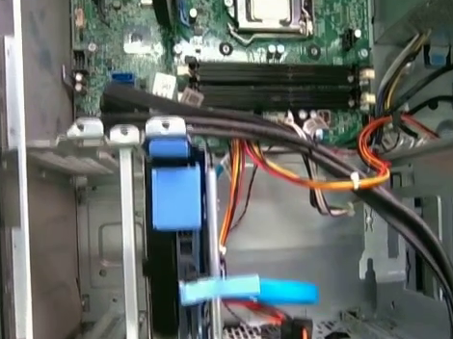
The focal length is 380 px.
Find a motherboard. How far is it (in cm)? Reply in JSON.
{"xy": [264, 45], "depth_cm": 31.9}
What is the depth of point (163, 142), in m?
0.165
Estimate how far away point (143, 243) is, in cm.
17.4
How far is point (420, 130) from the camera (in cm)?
29.2
